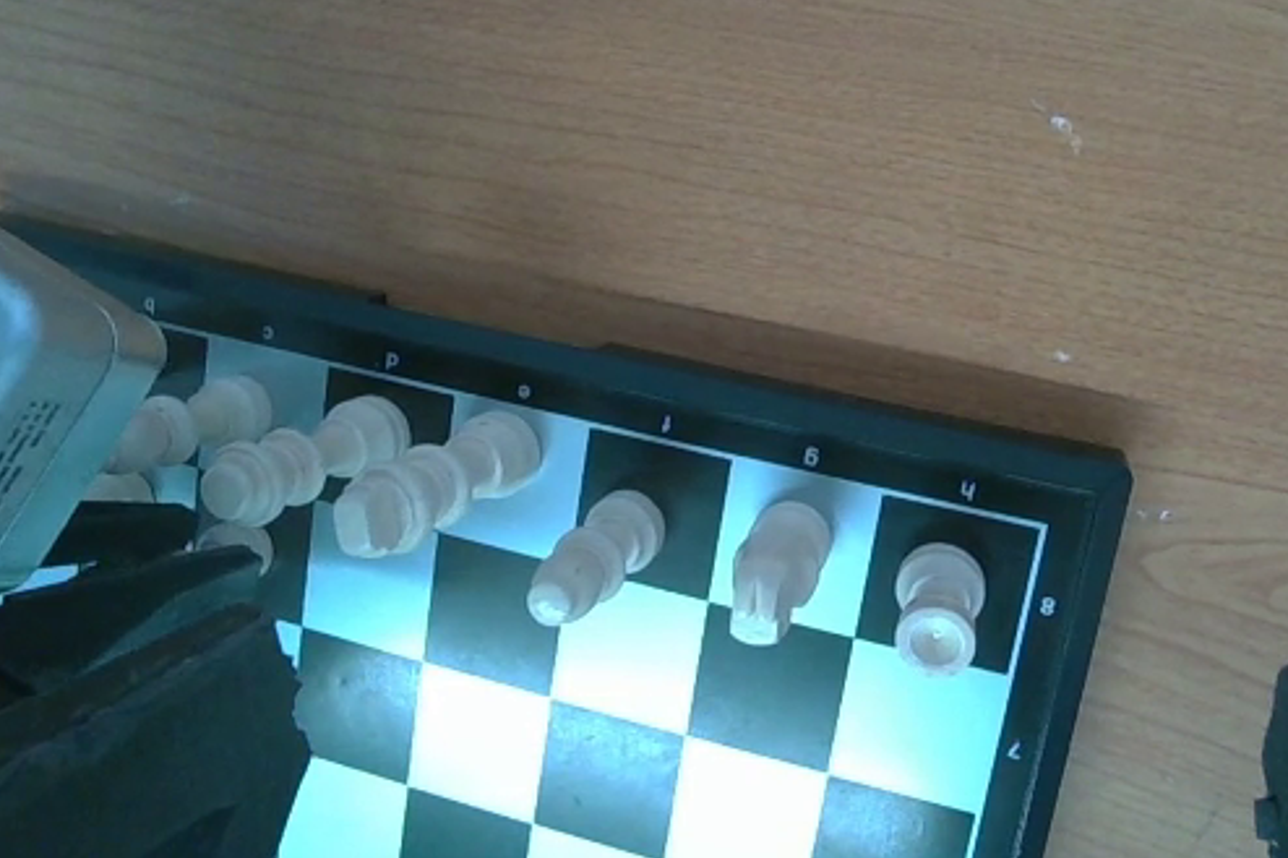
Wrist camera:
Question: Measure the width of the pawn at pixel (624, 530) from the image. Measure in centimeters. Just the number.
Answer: 1.4

